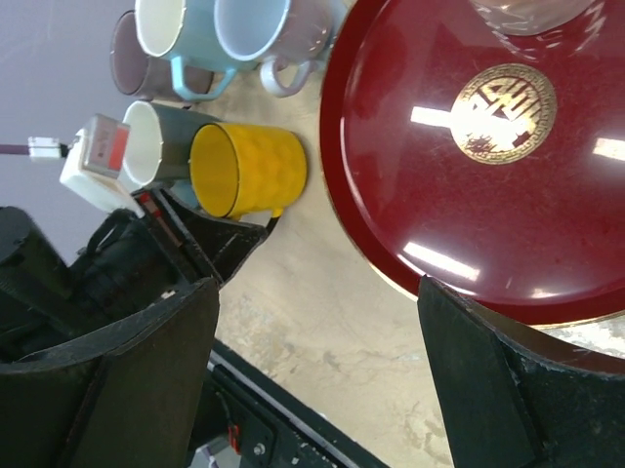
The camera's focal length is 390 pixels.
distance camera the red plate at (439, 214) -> Around 312 mm.
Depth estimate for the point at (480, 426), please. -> Around 90 mm.
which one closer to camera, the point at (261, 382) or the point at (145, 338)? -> The point at (145, 338).
